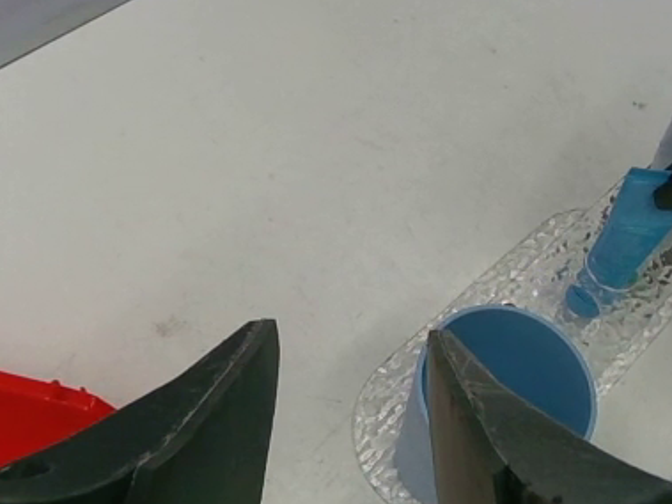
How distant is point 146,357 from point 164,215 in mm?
108

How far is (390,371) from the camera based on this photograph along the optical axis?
0.457 m

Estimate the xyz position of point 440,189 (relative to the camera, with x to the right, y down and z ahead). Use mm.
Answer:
(82, -49, 542)

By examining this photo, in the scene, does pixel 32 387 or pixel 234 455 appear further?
pixel 32 387

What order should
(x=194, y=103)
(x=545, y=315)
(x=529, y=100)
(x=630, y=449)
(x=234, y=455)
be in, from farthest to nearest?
(x=529, y=100), (x=194, y=103), (x=545, y=315), (x=630, y=449), (x=234, y=455)

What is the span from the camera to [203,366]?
0.384 ft

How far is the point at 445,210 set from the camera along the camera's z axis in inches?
20.91

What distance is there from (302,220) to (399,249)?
0.074m

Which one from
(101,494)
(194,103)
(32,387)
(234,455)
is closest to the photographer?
(101,494)

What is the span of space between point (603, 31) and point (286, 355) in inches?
17.80

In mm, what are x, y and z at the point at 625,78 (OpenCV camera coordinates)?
(266, -159, 629)

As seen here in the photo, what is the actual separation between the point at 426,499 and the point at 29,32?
0.484 meters

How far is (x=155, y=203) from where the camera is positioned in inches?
19.95

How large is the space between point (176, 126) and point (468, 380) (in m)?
0.473

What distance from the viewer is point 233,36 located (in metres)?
0.601

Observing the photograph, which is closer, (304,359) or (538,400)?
(538,400)

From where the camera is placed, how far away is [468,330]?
0.351m

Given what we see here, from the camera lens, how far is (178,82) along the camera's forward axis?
56.8 cm

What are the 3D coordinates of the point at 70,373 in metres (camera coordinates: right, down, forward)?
(-0.164, 0.075, 0.437)

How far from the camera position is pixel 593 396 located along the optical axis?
322mm

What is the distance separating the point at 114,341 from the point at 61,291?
2.02 inches

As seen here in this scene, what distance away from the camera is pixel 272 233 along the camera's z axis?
0.504 meters

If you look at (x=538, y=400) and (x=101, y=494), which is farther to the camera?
(x=538, y=400)
